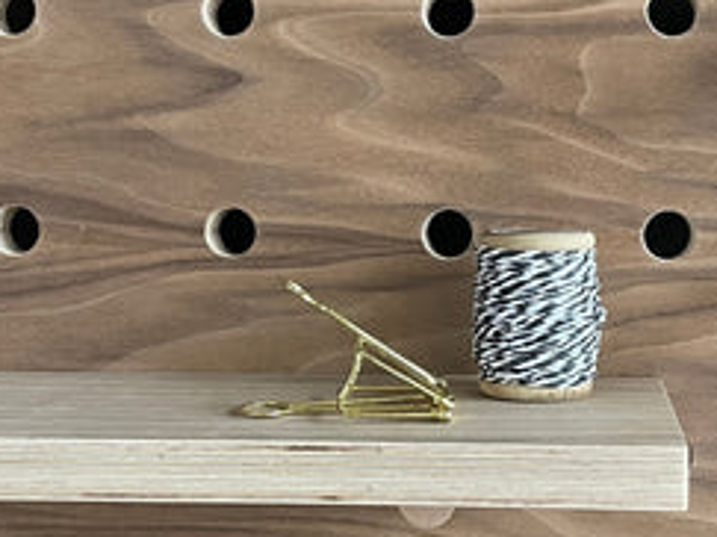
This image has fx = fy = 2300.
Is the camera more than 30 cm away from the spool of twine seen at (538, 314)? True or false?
True
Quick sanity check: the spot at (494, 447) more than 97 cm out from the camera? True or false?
False
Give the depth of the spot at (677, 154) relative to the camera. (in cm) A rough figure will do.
72 cm
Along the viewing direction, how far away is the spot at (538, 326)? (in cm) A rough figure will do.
66 cm
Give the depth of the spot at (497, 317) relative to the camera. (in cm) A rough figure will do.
67 cm
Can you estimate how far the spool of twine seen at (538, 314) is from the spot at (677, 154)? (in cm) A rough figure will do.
9 cm
